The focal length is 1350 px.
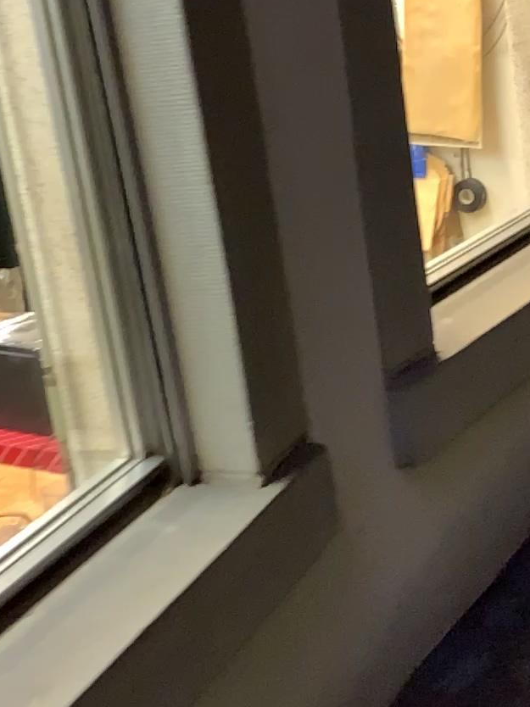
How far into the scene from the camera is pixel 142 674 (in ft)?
4.80

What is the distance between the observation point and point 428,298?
225 cm

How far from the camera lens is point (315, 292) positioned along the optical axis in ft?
6.21

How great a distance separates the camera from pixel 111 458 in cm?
187

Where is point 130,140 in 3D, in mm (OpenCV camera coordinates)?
(-167, -264, 1668)

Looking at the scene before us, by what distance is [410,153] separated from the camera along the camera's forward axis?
7.47ft

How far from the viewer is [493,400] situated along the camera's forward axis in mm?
2302

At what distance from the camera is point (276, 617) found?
181cm

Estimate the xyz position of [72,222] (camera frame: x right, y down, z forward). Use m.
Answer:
(-0.26, -0.18, 1.82)

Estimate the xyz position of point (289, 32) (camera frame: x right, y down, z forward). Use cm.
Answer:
(3, -44, 181)

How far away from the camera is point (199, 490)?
1.78 metres

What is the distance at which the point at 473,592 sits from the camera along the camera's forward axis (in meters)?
2.33
